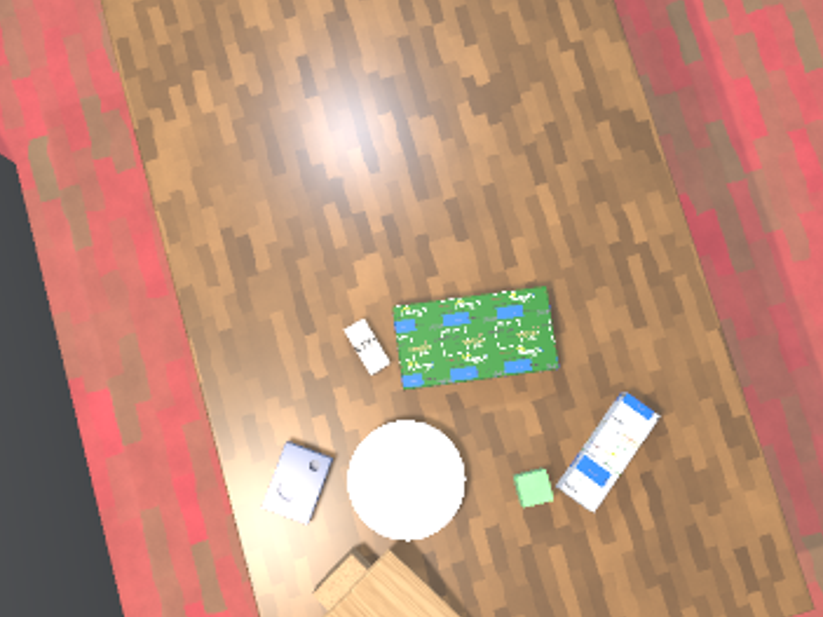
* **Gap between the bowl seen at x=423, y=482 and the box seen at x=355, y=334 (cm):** 5.7
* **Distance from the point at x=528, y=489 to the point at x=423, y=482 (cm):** 11.5
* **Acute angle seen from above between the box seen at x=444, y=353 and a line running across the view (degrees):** 8
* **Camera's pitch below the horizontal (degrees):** 84
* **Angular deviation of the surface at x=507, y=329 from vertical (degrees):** 90
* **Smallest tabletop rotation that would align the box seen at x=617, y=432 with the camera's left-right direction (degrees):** 54
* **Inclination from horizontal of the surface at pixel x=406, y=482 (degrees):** 0
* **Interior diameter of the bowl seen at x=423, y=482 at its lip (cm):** 11.7
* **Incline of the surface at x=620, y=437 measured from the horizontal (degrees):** 0
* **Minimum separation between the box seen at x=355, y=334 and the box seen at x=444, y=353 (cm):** 1.0
